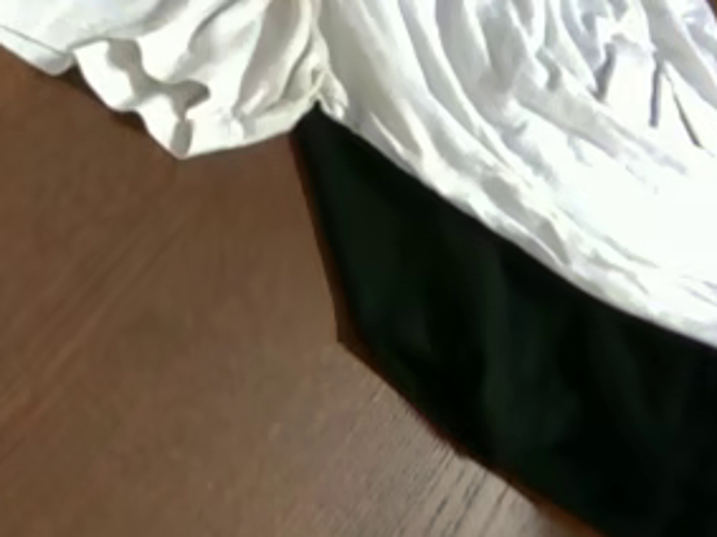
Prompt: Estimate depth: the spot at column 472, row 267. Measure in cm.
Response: 37.6 cm

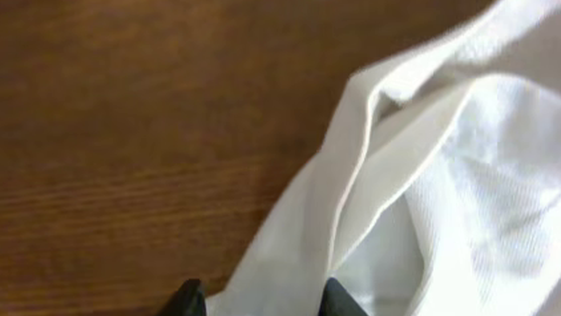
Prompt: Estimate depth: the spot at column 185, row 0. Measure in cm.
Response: 12.6 cm

